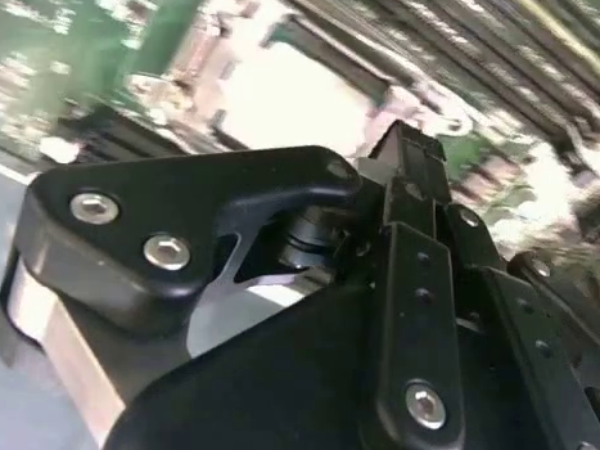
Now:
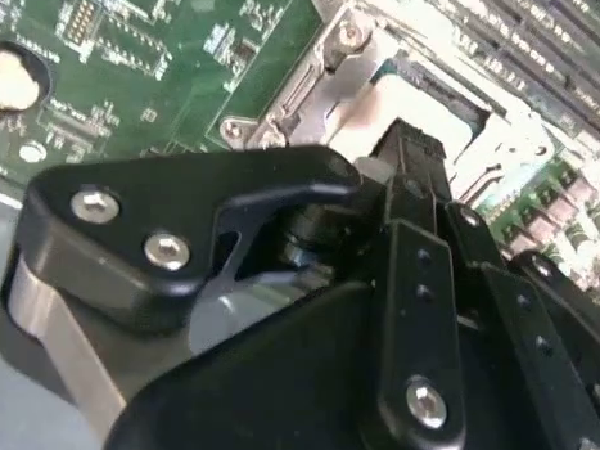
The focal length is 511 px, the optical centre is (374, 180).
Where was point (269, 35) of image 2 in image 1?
out of view
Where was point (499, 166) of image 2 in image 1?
hidden
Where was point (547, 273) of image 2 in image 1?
on the gripper
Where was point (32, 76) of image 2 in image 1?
out of view
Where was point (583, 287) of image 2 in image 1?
hidden
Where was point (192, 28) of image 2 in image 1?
out of view
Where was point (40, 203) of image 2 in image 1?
on the gripper
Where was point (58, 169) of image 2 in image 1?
on the gripper
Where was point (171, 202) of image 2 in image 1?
on the gripper
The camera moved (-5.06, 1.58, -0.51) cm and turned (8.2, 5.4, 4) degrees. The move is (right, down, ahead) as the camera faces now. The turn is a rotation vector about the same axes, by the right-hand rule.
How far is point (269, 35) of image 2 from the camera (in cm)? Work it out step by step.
In image 1: out of view, so can't triangulate
Depth ≈ 16.0 cm
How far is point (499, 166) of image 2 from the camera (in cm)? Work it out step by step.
In image 1: hidden, so can't triangulate
Depth ≈ 18.6 cm
